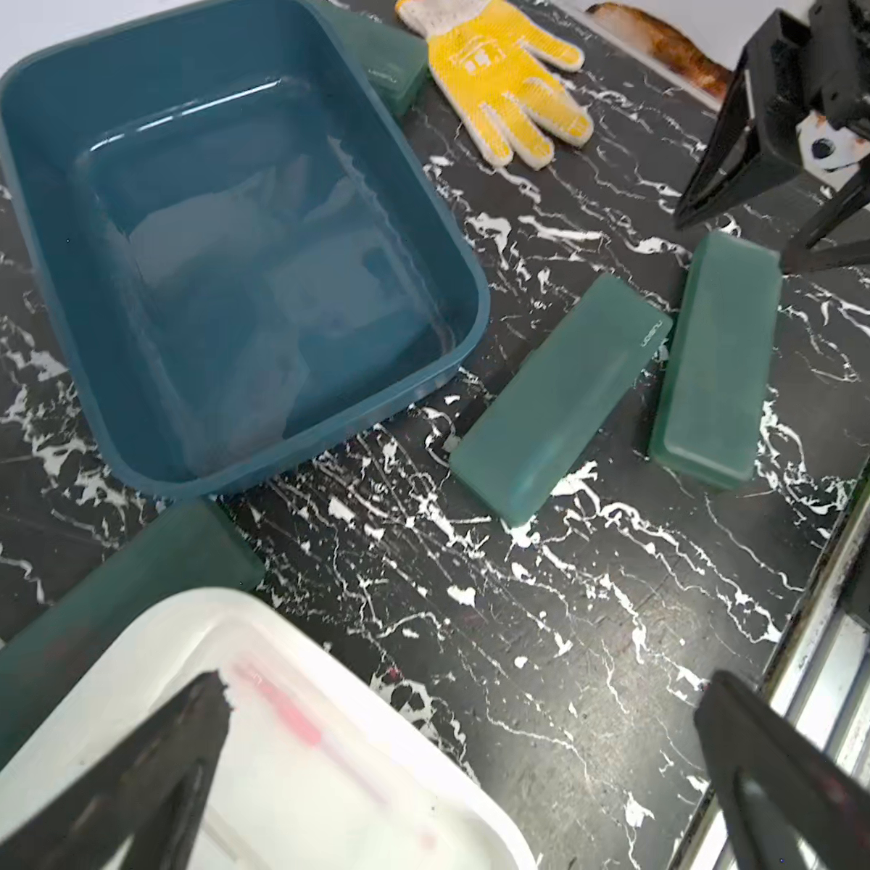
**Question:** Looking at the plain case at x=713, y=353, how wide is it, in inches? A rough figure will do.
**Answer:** around 3 inches

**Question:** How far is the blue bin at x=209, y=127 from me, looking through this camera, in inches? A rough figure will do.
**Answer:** around 17 inches

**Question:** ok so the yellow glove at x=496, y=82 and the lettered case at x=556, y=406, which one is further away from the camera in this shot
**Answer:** the yellow glove

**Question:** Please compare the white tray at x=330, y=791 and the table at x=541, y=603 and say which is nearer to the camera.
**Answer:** the white tray

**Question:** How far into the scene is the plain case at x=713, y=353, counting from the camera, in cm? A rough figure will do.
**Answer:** around 37 centimetres

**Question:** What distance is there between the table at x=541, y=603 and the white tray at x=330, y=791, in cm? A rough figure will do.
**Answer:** around 16 centimetres

